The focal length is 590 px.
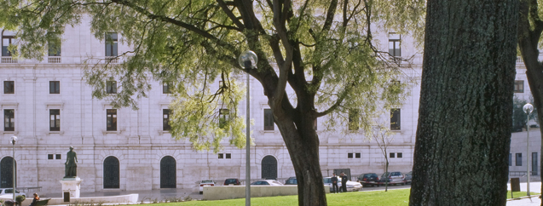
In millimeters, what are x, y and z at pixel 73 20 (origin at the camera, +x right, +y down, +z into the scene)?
(-6638, -2760, 19659)

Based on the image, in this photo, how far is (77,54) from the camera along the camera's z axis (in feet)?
175

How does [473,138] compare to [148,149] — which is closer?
[473,138]

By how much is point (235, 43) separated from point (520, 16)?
26.4ft

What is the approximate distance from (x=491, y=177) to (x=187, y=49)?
1345cm

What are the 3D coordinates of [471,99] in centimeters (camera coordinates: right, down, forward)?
(194, -4, 579)

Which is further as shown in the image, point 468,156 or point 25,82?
point 25,82

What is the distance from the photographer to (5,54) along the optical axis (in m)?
52.6

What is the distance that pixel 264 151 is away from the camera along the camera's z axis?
181 ft

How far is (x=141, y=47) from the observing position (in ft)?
61.3

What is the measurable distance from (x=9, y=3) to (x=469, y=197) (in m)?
14.8

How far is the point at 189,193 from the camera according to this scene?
4875 cm

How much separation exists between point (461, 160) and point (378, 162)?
51003mm

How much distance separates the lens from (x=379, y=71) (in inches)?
704

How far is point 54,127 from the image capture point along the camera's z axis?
5316cm

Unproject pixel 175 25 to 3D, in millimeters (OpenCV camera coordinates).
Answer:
(-2712, -2195, 16544)

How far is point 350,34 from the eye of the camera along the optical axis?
1570 cm

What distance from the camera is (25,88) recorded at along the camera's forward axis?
172 ft

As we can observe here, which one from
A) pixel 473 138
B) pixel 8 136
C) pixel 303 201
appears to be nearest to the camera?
pixel 473 138

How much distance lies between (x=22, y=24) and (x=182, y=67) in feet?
17.0

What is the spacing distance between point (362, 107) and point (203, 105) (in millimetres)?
6474

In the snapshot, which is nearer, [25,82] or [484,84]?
[484,84]

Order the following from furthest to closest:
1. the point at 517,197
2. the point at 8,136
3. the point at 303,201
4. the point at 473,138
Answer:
1. the point at 8,136
2. the point at 517,197
3. the point at 303,201
4. the point at 473,138
